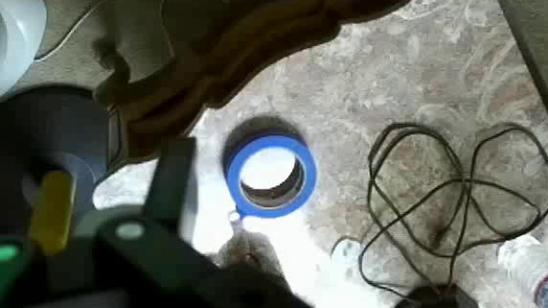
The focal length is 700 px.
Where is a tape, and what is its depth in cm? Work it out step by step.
Location: (277, 201)
Opposite edges: (225, 175), (316, 175)
Size in pixels = 316 - 225 = 91 px
Real size: about 10.7 cm
Distance = focal length * real size / size in pixels = 700 * 10.7 / 91 = 82.3 cm
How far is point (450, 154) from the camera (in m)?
0.868
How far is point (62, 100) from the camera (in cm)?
138.0
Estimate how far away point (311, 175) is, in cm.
82.8
